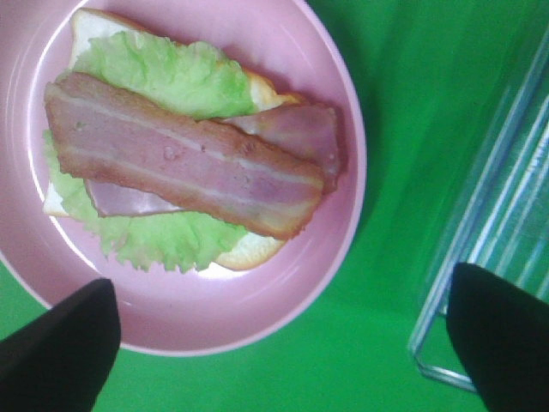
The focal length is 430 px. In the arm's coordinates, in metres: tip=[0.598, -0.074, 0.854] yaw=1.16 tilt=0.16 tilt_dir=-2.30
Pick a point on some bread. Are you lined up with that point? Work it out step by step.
Bread: pixel (254, 249)
Going straight down, the gripper lands at: (297, 205)
Gap right in the picture ≈ -0.021 m
Gap up in the picture ≈ -0.024 m
Picture right, in the arm's axes = (cos(yaw), sin(yaw)) = (cos(1.16), sin(1.16)) = (0.399, 0.917)
Picture up, in the arm's axes = (-sin(yaw), cos(yaw)) = (-0.917, 0.399)
Move = gap right × picture right + gap up × picture up = -0.021 × (0.399, 0.917) + (-0.024) × (-0.917, 0.399) = (0.014, -0.029) m
Goal = tip + move = (0.598, -0.074) + (0.014, -0.029) = (0.612, -0.103) m
Distance to move = √(0.014² + (-0.029)²) = 0.032 m
Lined up (within 0.02 m)? 0.032 ≥ 0.02, so no
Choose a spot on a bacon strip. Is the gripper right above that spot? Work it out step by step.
Bacon strip: pixel (115, 137)
Going straight down, the gripper lands at: (297, 205)
Gap right in the picture ≈ -0.084 m
Gap up in the picture ≈ 0.029 m
Picture right, in the arm's axes = (cos(yaw), sin(yaw)) = (cos(1.16), sin(1.16)) = (0.399, 0.917)
Picture up, in the arm's axes = (-sin(yaw), cos(yaw)) = (-0.917, 0.399)
Move = gap right × picture right + gap up × picture up = -0.084 × (0.399, 0.917) + 0.029 × (-0.917, 0.399) = (-0.060, -0.065) m
Goal = tip + move = (0.598, -0.074) + (-0.060, -0.065) = (0.538, -0.139) m
Distance to move = √((-0.060)² + (-0.065)²) = 0.088 m
Lined up (within 0.02 m)? 0.088 ≥ 0.02, so no
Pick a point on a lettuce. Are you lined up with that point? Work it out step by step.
Lettuce: pixel (193, 81)
Going straight down, the gripper lands at: (297, 205)
Gap right in the picture ≈ -0.049 m
Gap up in the picture ≈ 0.054 m
Picture right, in the arm's axes = (cos(yaw), sin(yaw)) = (cos(1.16), sin(1.16)) = (0.399, 0.917)
Picture up, in the arm's axes = (-sin(yaw), cos(yaw)) = (-0.917, 0.399)
Move = gap right × picture right + gap up × picture up = -0.049 × (0.399, 0.917) + 0.054 × (-0.917, 0.399) = (-0.069, -0.023) m
Goal = tip + move = (0.598, -0.074) + (-0.069, -0.023) = (0.529, -0.097) m
Distance to move = √((-0.069)² + (-0.023)²) = 0.073 m
Lined up (within 0.02 m)? 0.073 ≥ 0.02, so no
